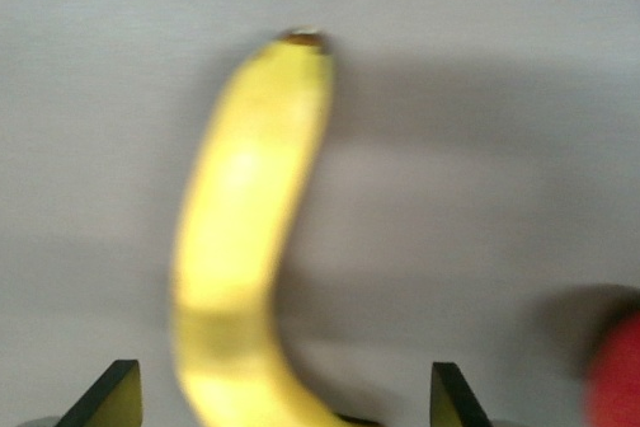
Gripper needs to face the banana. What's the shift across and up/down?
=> Left: 0.015 m / down: 0.020 m
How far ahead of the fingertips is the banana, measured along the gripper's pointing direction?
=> 0.026 m
